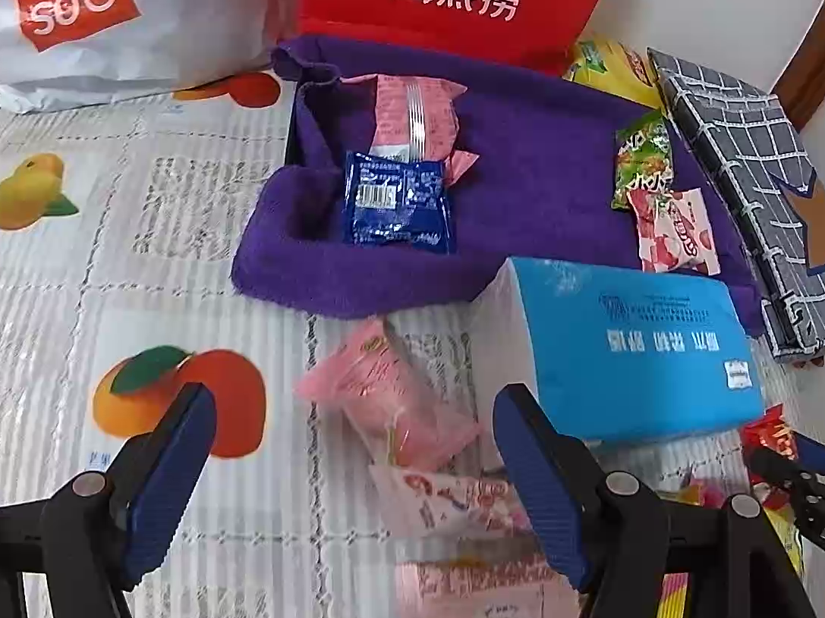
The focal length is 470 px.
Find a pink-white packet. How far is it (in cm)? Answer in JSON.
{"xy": [420, 503], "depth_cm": 15.2}
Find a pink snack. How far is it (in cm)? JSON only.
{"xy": [407, 428], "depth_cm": 18.4}
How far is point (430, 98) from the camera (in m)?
0.25
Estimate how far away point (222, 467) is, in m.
0.18
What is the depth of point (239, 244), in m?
0.23
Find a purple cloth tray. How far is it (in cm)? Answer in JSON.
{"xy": [537, 192], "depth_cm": 30.4}
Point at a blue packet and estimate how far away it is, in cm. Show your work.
Location: (394, 202)
Opposite edges: (345, 196), (449, 208)
Span in the image = sqrt((449 - 345)^2 + (208 - 196)^2) = 105 px
True span ≈ 5.9 cm
Distance from the camera = focal length * true span / span in the image = 470 * 5.9 / 105 = 26.4 cm
